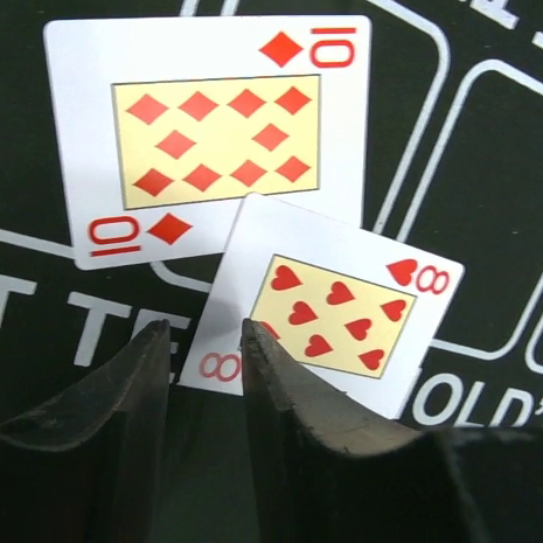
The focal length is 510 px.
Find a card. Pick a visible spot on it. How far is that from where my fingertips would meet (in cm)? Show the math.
Where the fingertips would meet: pixel (198, 359), depth ≈ 14.8 cm
Card: pixel (211, 105), depth ≈ 13.5 cm
Ahead = object depth − fingertip depth = 13.5 − 14.8 = -1.3 cm
Right of the fingertips ≈ 0.4 cm
Down from the fingertips ≈ -7.0 cm
Total distance = √(ahead² + right² + down²) = √((-1.3)² + 0.4² + (-7.0)²) = 7.1 cm
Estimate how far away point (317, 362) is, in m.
0.171
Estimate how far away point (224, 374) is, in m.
0.162
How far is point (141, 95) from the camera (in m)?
0.130
